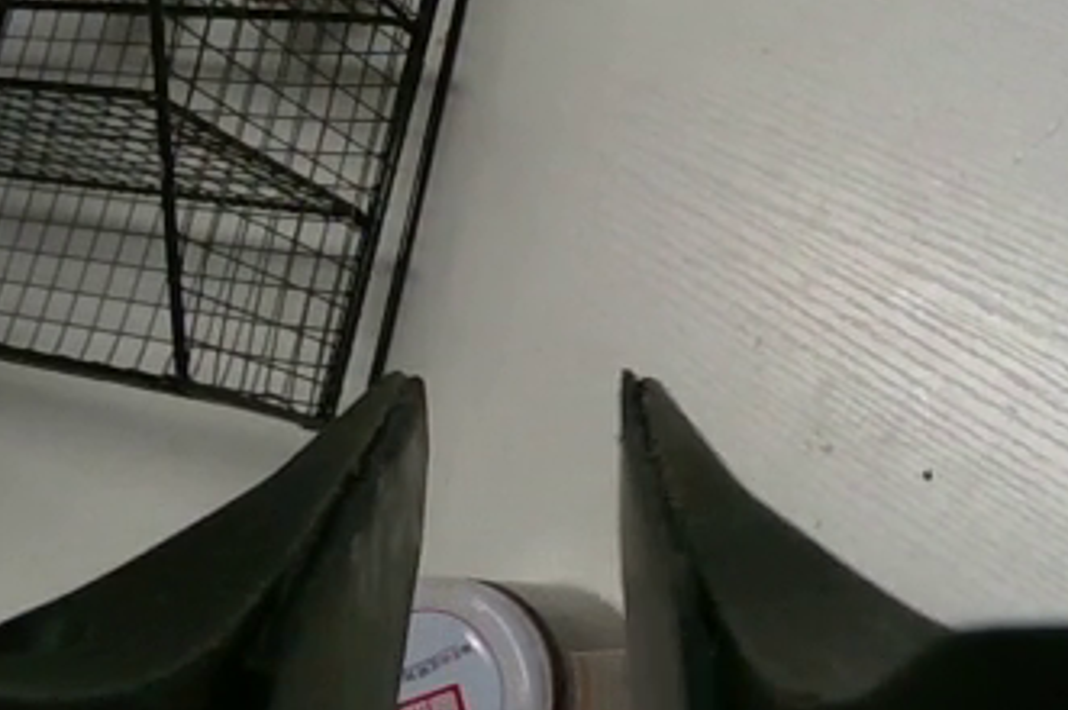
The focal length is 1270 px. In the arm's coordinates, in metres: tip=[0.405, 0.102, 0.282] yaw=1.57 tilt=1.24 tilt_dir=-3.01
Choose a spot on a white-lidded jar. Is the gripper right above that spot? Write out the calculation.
White-lidded jar: at (514, 705)
Spot straight below the gripper: (859, 581)
Error right in the image ≈ -0.073 m
Error up in the image ≈ -0.036 m
Image right, in the arm's axes = (cos(yaw), sin(yaw)) = (cos(1.57), sin(1.57)) = (0.001, 1.000)
Image up, in the arm's axes = (-sin(yaw), cos(yaw)) = (-1.000, 0.001)
Move = error right × image right + error up × image up = -0.073 × (0.001, 1.000) + (-0.036) × (-1.000, 0.001) = (0.036, -0.073) m
Goal = tip + move = (0.405, 0.102) + (0.036, -0.073) = (0.441, 0.029) m
Length of the move = √(0.036² + (-0.073)²) = 0.081 m
Lined up (within 0.02 m)? 0.081 ≥ 0.02, so no
